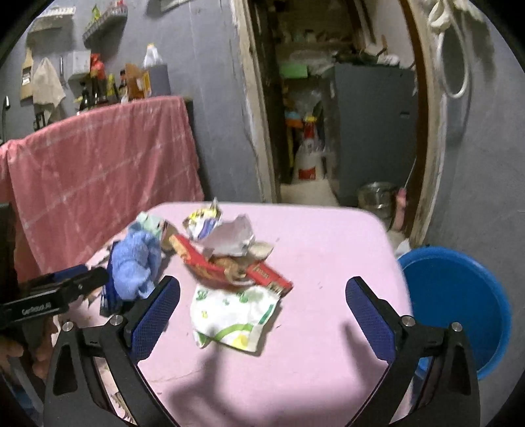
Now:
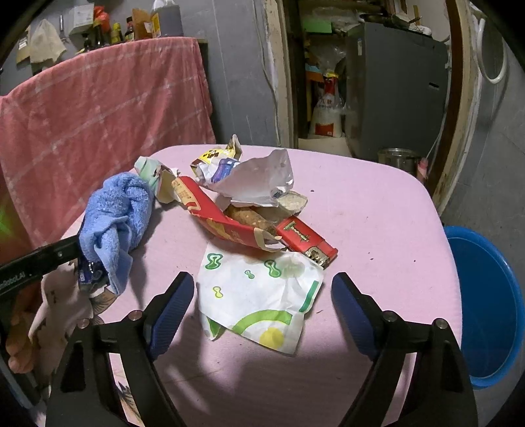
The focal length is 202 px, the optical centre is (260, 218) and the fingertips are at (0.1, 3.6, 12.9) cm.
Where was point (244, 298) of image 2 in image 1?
[222, 317]
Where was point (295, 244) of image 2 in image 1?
[259, 280]
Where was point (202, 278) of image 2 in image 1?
[194, 306]
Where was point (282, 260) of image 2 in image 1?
[248, 291]
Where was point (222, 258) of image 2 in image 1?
[207, 293]
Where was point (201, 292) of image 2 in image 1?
[193, 315]
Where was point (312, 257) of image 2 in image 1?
[272, 288]
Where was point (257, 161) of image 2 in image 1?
[227, 224]
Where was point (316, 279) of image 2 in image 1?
[272, 303]
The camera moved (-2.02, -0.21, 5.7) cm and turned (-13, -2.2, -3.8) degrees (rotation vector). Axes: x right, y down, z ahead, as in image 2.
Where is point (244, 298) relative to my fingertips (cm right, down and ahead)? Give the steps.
Match in image 1: (222, 317)
Lens distortion: too large to triangulate
Estimated depth ≈ 10.7 cm
Right of the camera ≈ -0.9 cm
Down from the camera ≈ 4.5 cm
From the fingertips = (right, down, depth) - fingertips = (-0.9, 4.5, 10.7) - (0.1, 3.6, 12.9) = (-1.0, 0.9, -2.2) cm
Between the fingers? yes
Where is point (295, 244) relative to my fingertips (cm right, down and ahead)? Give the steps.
Match in image 1: (259, 280)
Lens distortion: small
Without the rotation = (259, 280) rotated by (13, 2.2, 3.8) degrees = (264, 232)
Shift in x = 264 - 295 = -31 px
Pixels from centre = 264 - 260 = 4 px
Depth = (focal length · move right - pixels from centre · move ahead) / shift = (202 · (-2.02) - 4 · 5.7) / (-31) = (-408.04 - 22.8) / (-31) = -430.84 / (-31) = 13.9 cm
Right of the camera = (x - centre x) · depth / focal length = (295 - 260) · 13.9 / 202 = 2.4 cm
Down from the camera = (y - centre y) · depth / focal length = (244 - 218) · 13.9 / 202 = 1.8 cm
From the fingertips = (right, down, depth) - fingertips = (2.4, 1.8, 13.9) - (0.1, 3.6, 12.9) = (2.3, -1.8, 1.0) cm
Between the fingers? maybe
